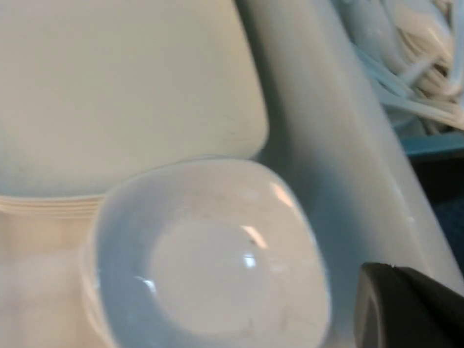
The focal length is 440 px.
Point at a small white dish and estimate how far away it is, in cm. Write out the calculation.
Position in the image: (204, 269)
Opposite edges: (84, 256), (321, 256)
Apparent span = 321 - 84 = 237 px
Real span ~ 12.9 cm
Distance from the camera = focal length * real span / apparent span = 440 * 12.9 / 237 = 23.9 cm
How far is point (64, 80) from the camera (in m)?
0.36
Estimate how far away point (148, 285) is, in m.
0.25
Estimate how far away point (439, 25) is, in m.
0.40
